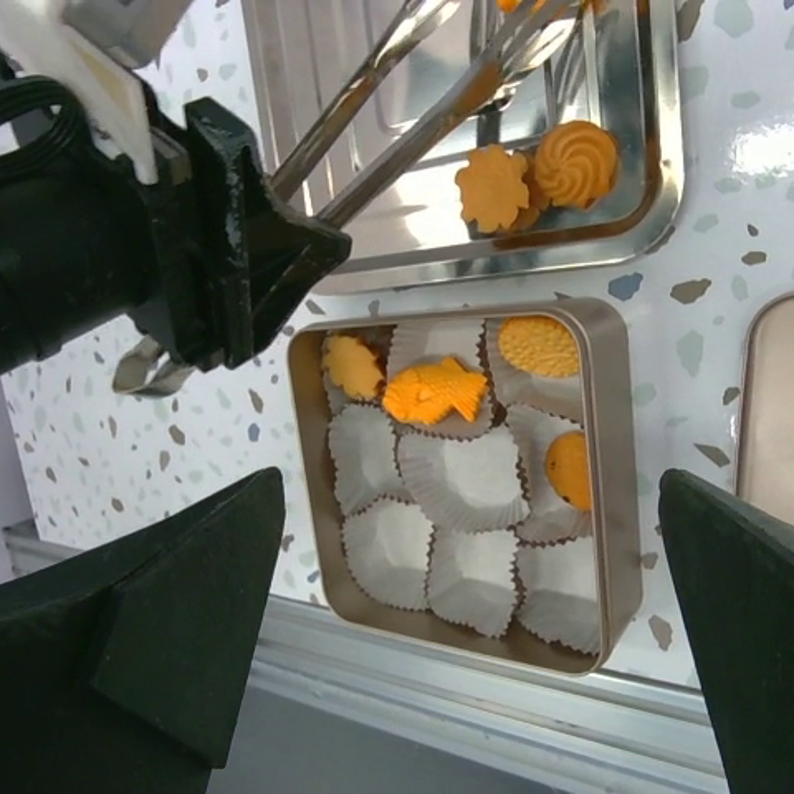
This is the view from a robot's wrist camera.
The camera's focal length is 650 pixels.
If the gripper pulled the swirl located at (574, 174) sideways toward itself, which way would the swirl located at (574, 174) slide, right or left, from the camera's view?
Left

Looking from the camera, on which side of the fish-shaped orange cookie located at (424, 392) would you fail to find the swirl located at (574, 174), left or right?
Left

